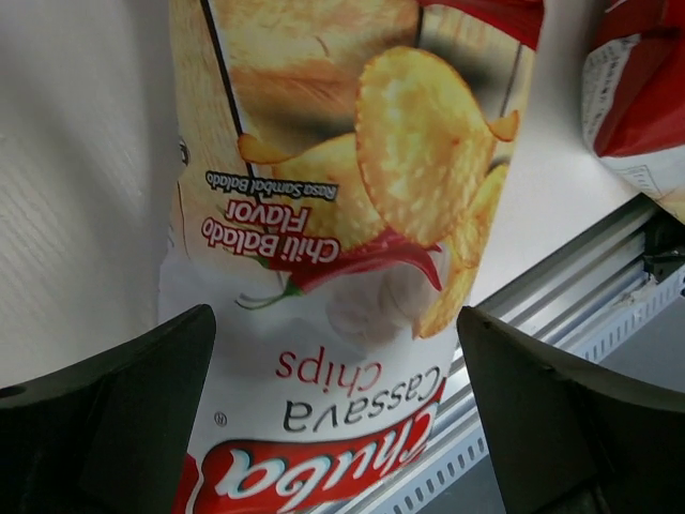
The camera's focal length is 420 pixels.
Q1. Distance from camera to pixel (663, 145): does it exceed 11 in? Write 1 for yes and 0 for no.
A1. 0

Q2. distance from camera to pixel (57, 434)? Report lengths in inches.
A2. I'd say 2.6 in.

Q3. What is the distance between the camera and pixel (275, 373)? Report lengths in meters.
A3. 0.147 m.

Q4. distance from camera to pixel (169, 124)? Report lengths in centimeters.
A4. Maybe 17.1 cm.

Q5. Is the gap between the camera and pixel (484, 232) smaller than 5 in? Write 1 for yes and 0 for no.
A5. 0

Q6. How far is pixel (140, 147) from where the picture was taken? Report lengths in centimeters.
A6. 16.8 cm.

